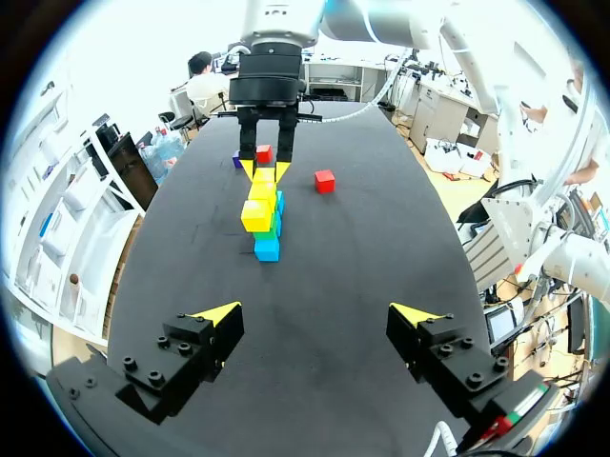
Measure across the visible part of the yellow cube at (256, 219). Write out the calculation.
Actual size ≈ 4.0 cm
Endpoints: (256, 200), (256, 231)
Size in the image = 231 - 200 = 31 px
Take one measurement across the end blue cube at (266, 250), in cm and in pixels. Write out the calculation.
Actual size ≈ 3.4 cm
Endpoints: (254, 250), (278, 250)
Size in the image = 278 - 254 = 24 px
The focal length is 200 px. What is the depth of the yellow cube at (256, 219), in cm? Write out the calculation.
Depth = focal length * actual size / size in the image = 200 * 4.0 / 31 = 25.8 cm
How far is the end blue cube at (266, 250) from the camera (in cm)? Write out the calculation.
Depth = focal length * actual size / size in the image = 200 * 3.4 / 24 = 28.3 cm
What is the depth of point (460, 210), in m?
1.376
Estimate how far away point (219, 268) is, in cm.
28.9
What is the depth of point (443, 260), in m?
0.290
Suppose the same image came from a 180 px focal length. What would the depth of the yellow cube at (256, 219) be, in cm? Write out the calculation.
Depth = focal length * actual size / size in the image = 180 * 4.0 / 31 = 23.2 cm
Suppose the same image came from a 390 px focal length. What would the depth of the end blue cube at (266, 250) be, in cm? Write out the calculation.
Depth = focal length * actual size / size in the image = 390 * 3.4 / 24 = 55.2 cm
